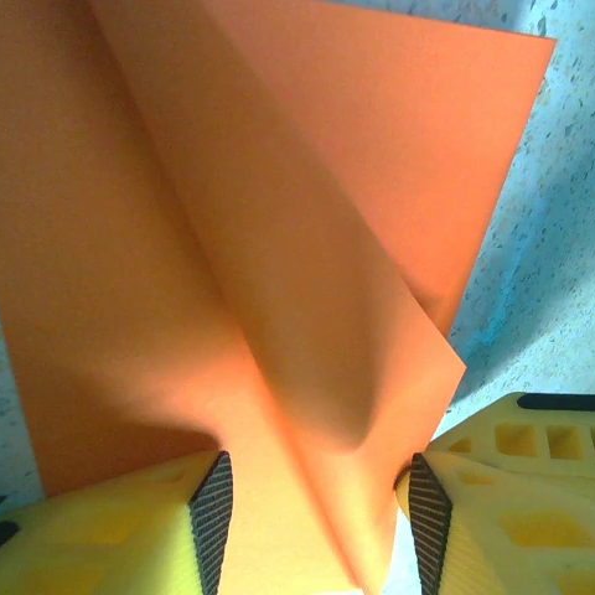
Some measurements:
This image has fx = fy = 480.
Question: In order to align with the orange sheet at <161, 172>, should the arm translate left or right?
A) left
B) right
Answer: A

